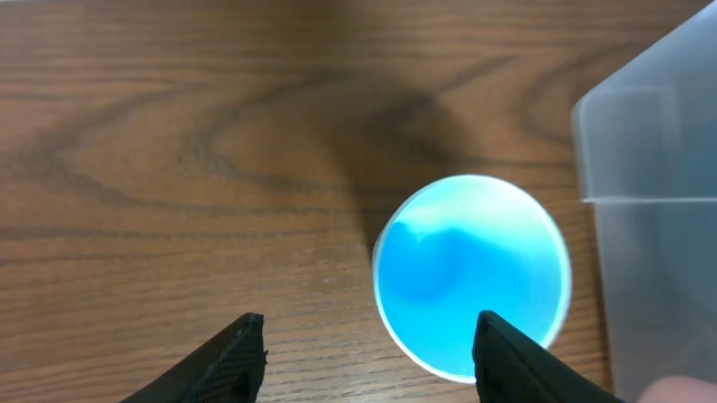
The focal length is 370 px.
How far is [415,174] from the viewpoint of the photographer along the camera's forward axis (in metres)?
0.226

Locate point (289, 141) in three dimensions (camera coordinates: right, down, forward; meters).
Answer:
(-0.043, -0.037, 0.219)

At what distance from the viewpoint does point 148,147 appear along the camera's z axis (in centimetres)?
20.9

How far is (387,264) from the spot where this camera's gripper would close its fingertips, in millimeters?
119

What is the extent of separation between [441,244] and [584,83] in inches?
5.91

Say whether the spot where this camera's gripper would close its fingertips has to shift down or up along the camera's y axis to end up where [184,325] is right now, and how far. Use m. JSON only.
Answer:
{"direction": "down", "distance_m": 0.036}

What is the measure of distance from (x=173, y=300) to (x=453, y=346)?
15.3 cm

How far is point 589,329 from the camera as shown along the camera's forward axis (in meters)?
0.229

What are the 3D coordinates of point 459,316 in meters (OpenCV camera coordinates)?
(0.051, 0.059, 0.188)

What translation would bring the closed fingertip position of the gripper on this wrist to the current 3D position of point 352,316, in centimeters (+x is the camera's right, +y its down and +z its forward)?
(-0.4, 3.3, 11.9)

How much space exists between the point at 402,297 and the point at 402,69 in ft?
0.460

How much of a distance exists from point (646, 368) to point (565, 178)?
128 millimetres

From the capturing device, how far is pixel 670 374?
21.2 centimetres

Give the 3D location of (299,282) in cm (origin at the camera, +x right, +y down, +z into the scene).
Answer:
(-3.6, 4.7, 21.2)

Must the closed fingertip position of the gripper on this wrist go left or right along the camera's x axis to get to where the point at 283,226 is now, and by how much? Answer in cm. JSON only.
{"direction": "left", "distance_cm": 4.4}

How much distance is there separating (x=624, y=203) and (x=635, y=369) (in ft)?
0.348

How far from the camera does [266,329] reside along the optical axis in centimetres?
20.8

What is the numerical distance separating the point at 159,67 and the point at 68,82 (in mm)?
51

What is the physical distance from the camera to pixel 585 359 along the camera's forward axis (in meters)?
0.227

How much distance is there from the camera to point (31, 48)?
20.7 cm

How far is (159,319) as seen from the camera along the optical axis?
20.2cm

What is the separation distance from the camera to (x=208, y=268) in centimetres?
20.7
